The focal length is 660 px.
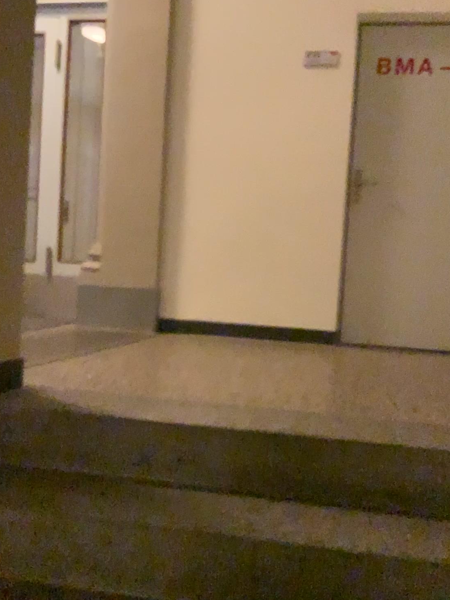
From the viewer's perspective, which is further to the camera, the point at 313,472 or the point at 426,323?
the point at 426,323

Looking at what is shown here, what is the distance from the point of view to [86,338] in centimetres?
360

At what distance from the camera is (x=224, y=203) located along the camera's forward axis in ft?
13.7

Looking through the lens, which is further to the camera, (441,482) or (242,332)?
(242,332)

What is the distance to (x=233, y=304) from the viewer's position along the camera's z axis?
417 centimetres

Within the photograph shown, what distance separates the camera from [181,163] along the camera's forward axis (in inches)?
166

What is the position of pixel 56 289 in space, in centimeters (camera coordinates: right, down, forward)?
(-125, -8, 491)

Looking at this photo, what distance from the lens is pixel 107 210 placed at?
4204mm

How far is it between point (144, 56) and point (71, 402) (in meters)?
2.89

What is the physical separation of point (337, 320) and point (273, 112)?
4.46 feet

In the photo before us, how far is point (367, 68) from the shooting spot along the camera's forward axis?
4.09 m

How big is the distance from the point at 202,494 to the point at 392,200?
292 cm

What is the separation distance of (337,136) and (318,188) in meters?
0.33

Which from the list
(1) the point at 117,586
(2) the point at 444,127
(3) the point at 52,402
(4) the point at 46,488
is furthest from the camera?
(2) the point at 444,127

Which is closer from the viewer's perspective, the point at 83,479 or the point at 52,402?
the point at 83,479

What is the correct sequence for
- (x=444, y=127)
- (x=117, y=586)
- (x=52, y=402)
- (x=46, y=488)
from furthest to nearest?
(x=444, y=127), (x=52, y=402), (x=46, y=488), (x=117, y=586)

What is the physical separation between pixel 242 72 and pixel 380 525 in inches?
129

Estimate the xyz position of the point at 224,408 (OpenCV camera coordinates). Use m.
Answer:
(0.00, 0.33, 1.98)

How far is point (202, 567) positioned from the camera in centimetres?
144

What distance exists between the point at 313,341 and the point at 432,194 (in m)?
1.17

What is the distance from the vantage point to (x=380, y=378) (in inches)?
103

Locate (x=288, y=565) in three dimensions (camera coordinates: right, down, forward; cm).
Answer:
(14, 56, 140)

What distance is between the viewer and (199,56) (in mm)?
4174
